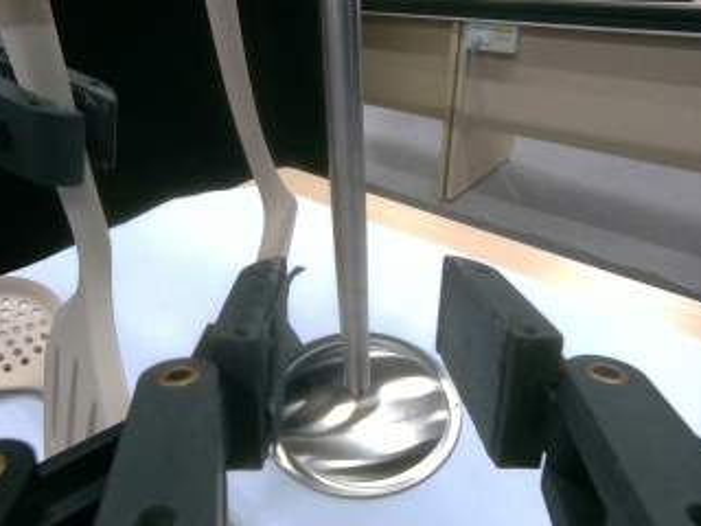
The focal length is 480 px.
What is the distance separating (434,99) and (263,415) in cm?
189.8

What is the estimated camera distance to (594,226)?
181.2 centimetres

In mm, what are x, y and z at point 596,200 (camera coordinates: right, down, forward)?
(987, -251, 1971)

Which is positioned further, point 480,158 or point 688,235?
point 480,158

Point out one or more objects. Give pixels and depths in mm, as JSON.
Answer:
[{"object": "spatula", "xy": [82, 329], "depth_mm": 163}, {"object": "metal pole", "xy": [347, 198], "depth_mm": 251}]

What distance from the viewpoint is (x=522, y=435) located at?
0.075 m

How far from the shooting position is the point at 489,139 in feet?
6.686

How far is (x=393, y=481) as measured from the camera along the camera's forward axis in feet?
0.982

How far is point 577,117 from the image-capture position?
1547 mm

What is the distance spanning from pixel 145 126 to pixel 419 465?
3.243 feet

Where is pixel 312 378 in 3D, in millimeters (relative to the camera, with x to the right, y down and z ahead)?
(-30, 89, 365)

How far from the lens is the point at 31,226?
34.06 inches

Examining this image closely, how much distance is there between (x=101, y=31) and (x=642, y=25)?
1.044 metres

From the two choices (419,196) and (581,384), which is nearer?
(581,384)

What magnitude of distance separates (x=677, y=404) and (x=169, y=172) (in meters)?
1.070

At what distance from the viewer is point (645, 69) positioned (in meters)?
1.374

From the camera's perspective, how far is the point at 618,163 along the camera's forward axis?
2.248 metres

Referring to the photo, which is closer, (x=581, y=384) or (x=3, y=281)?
(x=581, y=384)
